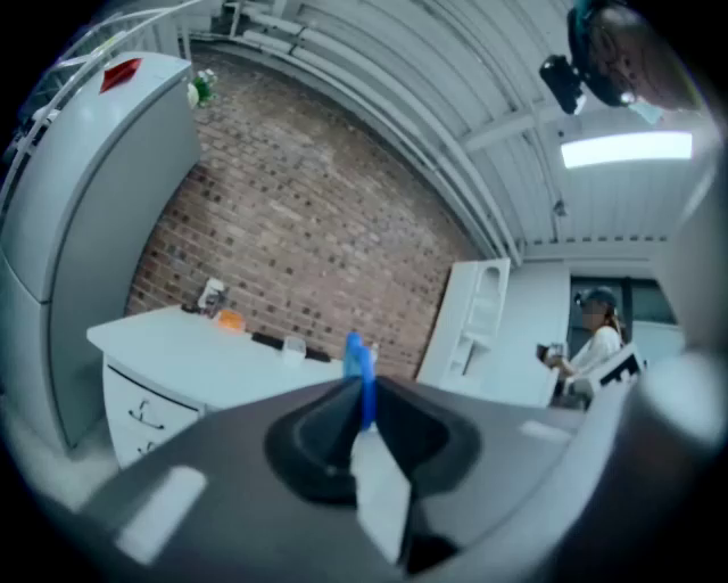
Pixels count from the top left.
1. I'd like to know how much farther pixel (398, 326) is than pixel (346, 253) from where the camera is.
About 26 centimeters.
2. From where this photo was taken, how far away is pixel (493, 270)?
141 centimeters from the camera.
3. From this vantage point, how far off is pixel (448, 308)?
Close to 149 centimeters.
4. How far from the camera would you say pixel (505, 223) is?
Somewhere near 155 centimeters.
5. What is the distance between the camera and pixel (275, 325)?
Approximately 88 centimeters.
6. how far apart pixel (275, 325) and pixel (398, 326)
About 90 centimeters.
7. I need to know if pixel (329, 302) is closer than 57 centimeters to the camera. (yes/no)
no
